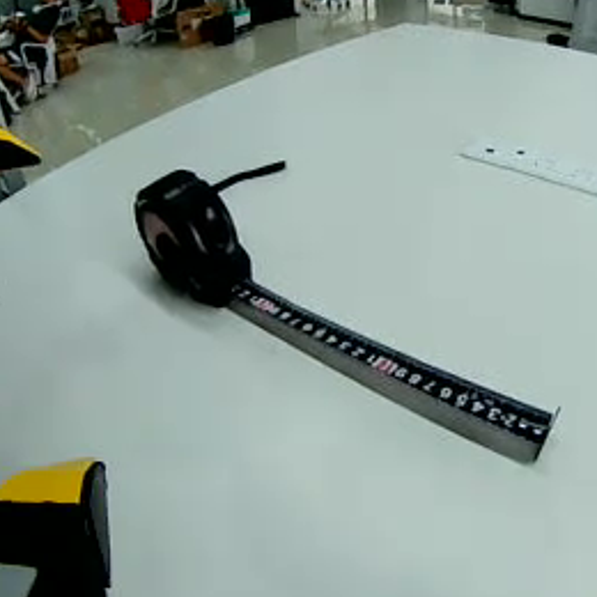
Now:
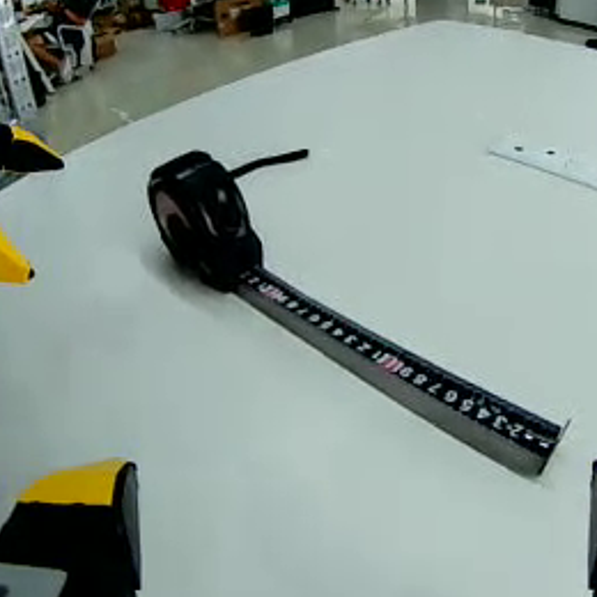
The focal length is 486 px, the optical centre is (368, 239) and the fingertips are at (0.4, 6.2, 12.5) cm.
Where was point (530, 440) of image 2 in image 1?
[525, 429]
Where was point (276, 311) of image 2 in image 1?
[269, 322]
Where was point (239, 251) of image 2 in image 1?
[229, 266]
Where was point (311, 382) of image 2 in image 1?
[305, 388]
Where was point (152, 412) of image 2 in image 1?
[145, 422]
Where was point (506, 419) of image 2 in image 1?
[499, 410]
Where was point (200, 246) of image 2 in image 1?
[190, 263]
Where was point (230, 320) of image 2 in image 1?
[223, 333]
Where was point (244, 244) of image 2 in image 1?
[234, 259]
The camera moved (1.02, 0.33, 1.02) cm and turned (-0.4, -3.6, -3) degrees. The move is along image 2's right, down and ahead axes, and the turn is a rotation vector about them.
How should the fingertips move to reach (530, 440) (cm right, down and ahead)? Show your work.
Same point in image 1: (525, 429)
Lens distortion: too large to triangulate
Estimated depth ≈ 21.2 cm
Right of the camera ≈ 7.8 cm
Down from the camera ≈ 9.8 cm
Offset = (right, down, depth) − fingertips = (7.8, 9.8, 21.2) − (0.4, 6.2, 12.5) = (7.4, 3.6, 8.7) cm
Between the fingers? no
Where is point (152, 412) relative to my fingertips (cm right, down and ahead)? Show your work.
Same point in image 1: (145, 422)
Lens distortion: too large to triangulate
Estimated depth ≈ 24.7 cm
Right of the camera ≈ -12.4 cm
Down from the camera ≈ 9.9 cm
Offset = (right, down, depth) − fingertips = (-12.4, 9.9, 24.7) − (0.4, 6.2, 12.5) = (-12.8, 3.7, 12.2) cm
Between the fingers? no
